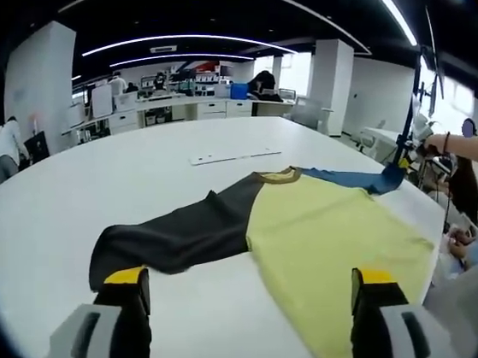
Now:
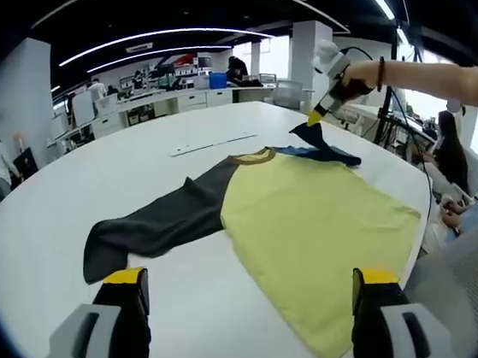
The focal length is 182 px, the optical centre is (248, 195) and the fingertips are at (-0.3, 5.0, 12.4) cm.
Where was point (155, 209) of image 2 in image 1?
[174, 221]
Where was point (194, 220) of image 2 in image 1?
[218, 238]
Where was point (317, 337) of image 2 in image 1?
out of view
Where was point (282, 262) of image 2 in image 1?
[307, 290]
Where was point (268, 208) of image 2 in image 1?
[293, 232]
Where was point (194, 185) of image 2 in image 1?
[218, 200]
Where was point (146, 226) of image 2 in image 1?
[164, 239]
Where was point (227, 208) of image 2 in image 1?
[253, 229]
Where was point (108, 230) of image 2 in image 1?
[120, 236]
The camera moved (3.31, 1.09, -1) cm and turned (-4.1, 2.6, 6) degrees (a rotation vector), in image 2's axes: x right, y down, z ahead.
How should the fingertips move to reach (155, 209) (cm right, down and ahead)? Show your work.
Match in image 1: (174, 221)
Lens distortion: too large to triangulate
Estimated depth ≈ 29.0 cm
Right of the camera ≈ -16.6 cm
Down from the camera ≈ 2.6 cm
From the fingertips = (right, down, depth) - fingertips = (-16.6, 2.6, 29.0) - (-0.3, 5.0, 12.4) = (-16.3, -2.4, 16.6) cm
Would the fingertips close on that exact spot? no
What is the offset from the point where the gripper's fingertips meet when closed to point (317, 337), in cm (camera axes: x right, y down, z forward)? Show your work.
Match in image 1: out of view, so can't triangulate
Estimated depth ≈ 13.9 cm
Right of the camera ≈ 7.4 cm
Down from the camera ≈ 15.4 cm
From the fingertips = (right, down, depth) - fingertips = (7.4, 15.4, 13.9) - (-0.3, 5.0, 12.4) = (7.7, 10.4, 1.5) cm
Would the fingertips close on that exact spot? no
